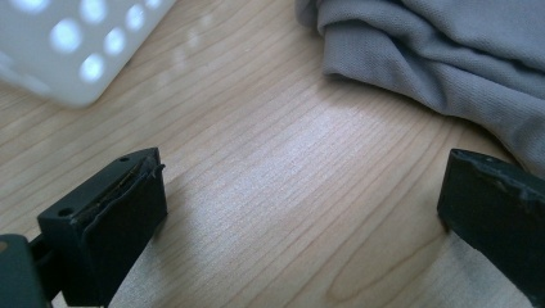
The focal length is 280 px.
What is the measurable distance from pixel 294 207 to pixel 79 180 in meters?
0.079

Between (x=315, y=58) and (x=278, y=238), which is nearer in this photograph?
(x=278, y=238)

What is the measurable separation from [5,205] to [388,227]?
0.134 m

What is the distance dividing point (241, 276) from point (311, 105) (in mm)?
69

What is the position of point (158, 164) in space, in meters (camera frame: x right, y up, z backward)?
(-0.033, -0.003, -0.081)

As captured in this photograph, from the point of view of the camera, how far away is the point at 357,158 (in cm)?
10.4

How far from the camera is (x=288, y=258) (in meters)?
0.090

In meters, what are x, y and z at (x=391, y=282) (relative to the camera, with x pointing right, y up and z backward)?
(0.037, -0.041, -0.087)

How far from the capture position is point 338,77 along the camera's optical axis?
11.9 centimetres

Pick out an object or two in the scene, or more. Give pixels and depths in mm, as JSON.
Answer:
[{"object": "cloth", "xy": [450, 58], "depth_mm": 99}, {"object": "basket", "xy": [71, 44], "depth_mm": 101}]

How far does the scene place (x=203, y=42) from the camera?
128 millimetres

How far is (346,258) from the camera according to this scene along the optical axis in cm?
9.0

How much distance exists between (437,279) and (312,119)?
6.8cm

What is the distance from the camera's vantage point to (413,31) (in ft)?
0.323

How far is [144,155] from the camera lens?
75mm

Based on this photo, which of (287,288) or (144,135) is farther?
(144,135)

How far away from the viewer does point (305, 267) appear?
0.089 metres
